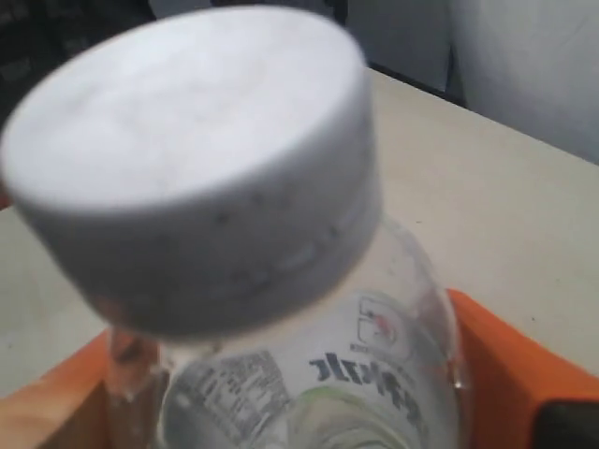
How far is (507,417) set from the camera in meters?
0.080

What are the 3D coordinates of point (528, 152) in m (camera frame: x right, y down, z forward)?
(0.295, -0.066, 0.597)

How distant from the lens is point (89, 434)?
7.5cm

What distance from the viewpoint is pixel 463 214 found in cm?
51.6

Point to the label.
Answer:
(374,379)

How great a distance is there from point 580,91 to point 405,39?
0.336m

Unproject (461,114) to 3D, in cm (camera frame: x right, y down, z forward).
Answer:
(23.9, -13.2, 67.8)

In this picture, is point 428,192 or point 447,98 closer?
point 428,192

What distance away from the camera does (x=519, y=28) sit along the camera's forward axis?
0.602 metres

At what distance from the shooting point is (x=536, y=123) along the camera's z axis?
642mm

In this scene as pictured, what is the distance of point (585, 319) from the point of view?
1.325ft

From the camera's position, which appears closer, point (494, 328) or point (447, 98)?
point (494, 328)

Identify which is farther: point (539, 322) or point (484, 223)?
point (484, 223)

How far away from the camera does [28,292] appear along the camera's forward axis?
1.545ft

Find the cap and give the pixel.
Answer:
(192, 154)

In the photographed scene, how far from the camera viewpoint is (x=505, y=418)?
3.18 inches

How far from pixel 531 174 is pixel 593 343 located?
23.7cm

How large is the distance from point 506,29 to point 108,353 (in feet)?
2.189

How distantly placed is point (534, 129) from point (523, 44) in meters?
0.118
